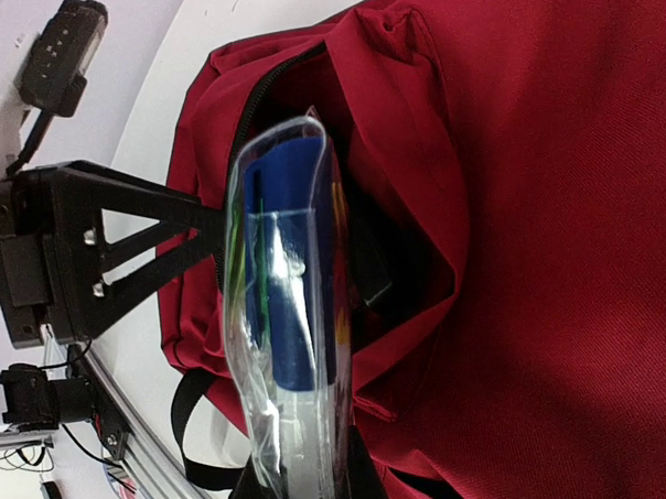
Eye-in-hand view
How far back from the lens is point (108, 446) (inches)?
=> Approximately 15.7 in.
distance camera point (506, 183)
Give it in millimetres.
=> Approximately 152 mm.
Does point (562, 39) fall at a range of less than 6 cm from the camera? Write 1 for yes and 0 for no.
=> 0
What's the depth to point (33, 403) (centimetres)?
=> Approximately 33.4 cm.
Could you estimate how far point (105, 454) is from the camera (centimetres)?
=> Approximately 42.8 cm.
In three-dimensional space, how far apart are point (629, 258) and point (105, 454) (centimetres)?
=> Approximately 61.6 cm.
